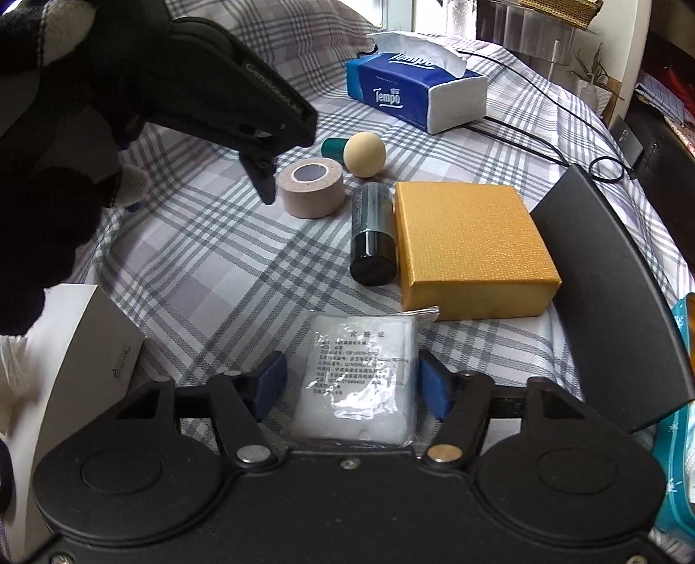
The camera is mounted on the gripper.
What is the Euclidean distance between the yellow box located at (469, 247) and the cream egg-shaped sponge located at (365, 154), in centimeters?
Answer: 12.7
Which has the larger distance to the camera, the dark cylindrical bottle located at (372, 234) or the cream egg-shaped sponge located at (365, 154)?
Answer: cream egg-shaped sponge
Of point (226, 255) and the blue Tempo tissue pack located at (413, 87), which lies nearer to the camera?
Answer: point (226, 255)
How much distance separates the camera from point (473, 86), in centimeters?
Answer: 29.6
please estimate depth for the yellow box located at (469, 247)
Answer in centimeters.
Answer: 16.3
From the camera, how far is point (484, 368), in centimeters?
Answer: 15.6
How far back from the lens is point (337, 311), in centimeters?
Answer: 18.3
